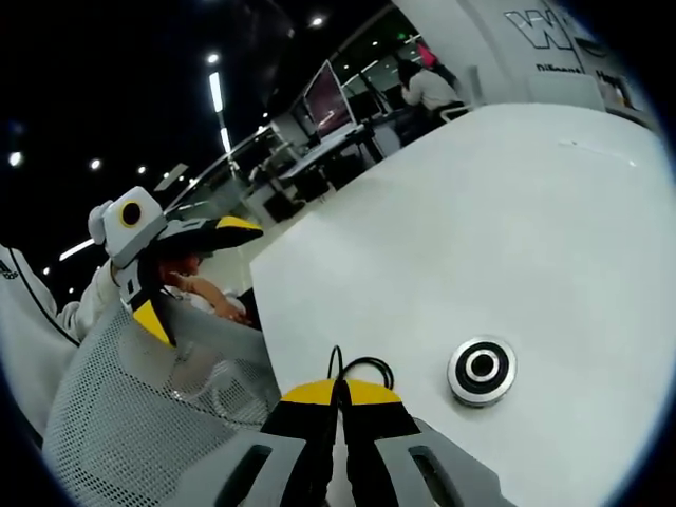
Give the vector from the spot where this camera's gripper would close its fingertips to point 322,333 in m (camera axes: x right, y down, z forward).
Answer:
(-0.022, 0.001, 0.084)

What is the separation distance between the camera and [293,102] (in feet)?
13.20

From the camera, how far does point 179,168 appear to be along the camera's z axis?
3422 millimetres

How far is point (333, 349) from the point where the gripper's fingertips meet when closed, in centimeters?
6.4

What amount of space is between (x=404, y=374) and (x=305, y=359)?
0.10m

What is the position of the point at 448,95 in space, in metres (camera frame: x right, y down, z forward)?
(0.942, -1.513, 1.351)

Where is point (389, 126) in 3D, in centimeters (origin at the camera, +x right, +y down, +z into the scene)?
(44.5, -130.6, 172.5)

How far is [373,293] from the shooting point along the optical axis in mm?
215

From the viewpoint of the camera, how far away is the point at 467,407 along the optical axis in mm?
97

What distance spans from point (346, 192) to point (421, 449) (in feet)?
1.66

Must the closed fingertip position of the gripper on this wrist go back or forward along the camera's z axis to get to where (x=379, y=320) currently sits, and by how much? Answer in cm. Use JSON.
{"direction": "forward", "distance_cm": 6.1}

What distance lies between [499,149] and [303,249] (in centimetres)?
41.8

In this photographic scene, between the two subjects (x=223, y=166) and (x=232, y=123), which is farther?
(x=223, y=166)

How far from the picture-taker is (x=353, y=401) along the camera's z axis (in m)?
0.08

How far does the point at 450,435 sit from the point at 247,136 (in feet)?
18.87

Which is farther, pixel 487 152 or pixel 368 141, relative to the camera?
pixel 368 141

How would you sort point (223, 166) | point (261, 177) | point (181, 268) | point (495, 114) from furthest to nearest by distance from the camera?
point (223, 166) → point (261, 177) → point (495, 114) → point (181, 268)

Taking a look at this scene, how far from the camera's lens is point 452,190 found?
0.901ft

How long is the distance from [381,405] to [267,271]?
355 millimetres

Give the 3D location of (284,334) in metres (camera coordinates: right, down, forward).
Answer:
(-0.063, 0.074, 0.238)

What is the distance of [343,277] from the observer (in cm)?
25.9

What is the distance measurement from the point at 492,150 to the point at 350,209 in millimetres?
309

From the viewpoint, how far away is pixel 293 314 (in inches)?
10.16

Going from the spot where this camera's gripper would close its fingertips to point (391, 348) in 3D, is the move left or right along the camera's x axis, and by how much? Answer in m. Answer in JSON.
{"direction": "right", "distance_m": 0.034}

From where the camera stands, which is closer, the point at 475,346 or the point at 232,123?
the point at 475,346

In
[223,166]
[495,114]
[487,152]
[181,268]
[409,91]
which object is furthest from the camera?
[223,166]

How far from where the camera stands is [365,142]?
2.295 ft
